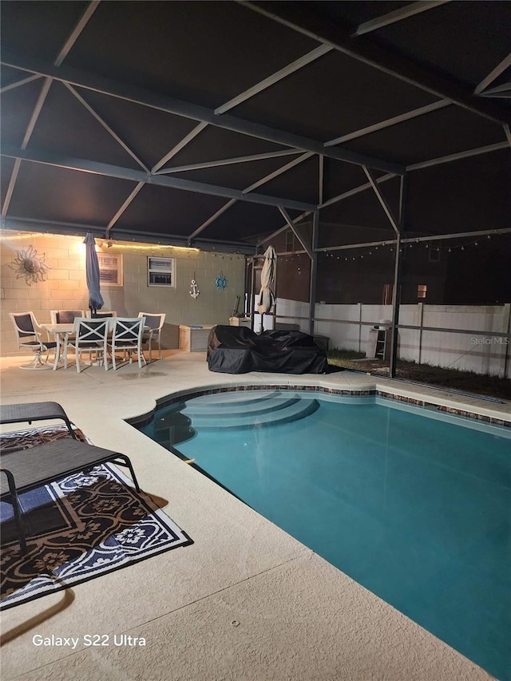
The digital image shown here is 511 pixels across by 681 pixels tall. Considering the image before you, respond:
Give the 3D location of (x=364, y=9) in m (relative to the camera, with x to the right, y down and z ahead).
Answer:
(0.79, -2.40, 3.10)

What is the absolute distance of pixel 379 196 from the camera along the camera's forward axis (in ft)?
22.3

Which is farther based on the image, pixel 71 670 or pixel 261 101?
pixel 261 101

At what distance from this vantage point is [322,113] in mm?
4977

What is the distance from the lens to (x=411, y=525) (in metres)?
3.18

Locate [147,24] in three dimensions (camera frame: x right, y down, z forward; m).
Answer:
(-0.84, -2.44, 3.30)

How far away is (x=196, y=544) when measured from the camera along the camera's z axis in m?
2.18

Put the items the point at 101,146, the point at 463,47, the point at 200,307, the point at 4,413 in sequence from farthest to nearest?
the point at 200,307, the point at 101,146, the point at 463,47, the point at 4,413

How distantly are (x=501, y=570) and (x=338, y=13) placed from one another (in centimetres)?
399

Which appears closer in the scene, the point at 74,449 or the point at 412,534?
the point at 74,449

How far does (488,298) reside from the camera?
8.95 m

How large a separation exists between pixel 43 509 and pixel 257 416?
3495mm

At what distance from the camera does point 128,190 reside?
7.79 m

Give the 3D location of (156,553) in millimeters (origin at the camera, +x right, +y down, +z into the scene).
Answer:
(-487, 1045, 2094)

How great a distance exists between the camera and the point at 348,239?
9164mm

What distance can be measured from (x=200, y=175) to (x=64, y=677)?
23.0ft

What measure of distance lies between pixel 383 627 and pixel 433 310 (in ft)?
29.7

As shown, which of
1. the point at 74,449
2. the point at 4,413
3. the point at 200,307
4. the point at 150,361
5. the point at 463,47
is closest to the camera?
the point at 74,449

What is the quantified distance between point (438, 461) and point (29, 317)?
713 centimetres

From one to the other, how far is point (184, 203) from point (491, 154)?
5443 millimetres

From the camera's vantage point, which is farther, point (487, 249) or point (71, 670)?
point (487, 249)

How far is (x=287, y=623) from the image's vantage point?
167cm

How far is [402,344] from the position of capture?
10.3 metres
